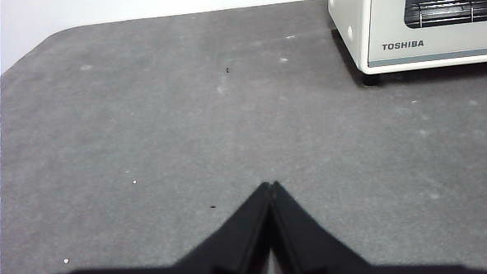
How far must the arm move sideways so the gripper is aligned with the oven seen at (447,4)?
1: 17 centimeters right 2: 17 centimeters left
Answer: 1
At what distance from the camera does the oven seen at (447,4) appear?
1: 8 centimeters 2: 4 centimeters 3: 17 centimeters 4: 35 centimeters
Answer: 4
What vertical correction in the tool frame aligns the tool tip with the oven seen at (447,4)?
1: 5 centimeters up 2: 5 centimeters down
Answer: 1
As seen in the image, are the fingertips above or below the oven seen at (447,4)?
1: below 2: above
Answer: 1
